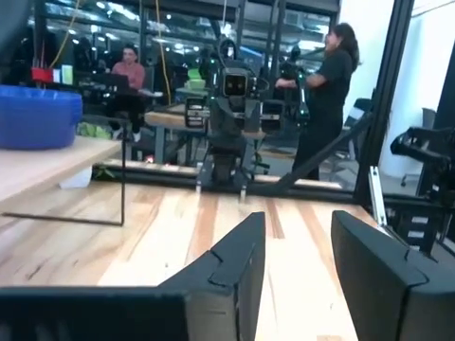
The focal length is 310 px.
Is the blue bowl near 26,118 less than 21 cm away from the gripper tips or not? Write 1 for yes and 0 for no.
0
